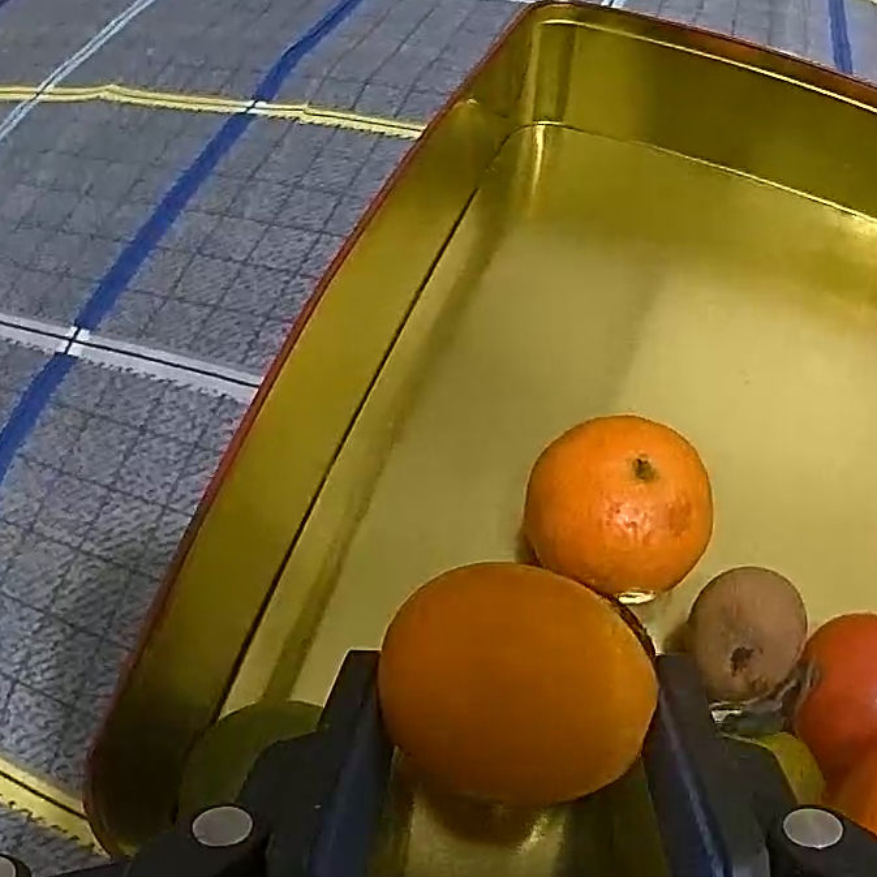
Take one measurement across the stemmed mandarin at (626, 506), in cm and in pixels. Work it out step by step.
Physical size ≈ 3.7 cm
Edges: (534, 464), (707, 543)
Size in pixels = √((707 − 534)² + (543 − 464)²) = 190 px
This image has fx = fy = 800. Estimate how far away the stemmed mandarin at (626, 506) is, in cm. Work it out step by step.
Distance = focal length × physical size ÷ size in pixels = 800 × 3.7 ÷ 190 = 15.6 cm
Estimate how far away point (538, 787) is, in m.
0.095
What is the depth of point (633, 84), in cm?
22.0
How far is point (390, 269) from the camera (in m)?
0.172
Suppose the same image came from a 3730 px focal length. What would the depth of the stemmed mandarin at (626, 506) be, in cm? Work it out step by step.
Distance = focal length × physical size ÷ size in pixels = 3730 × 3.7 ÷ 190 = 72.6 cm
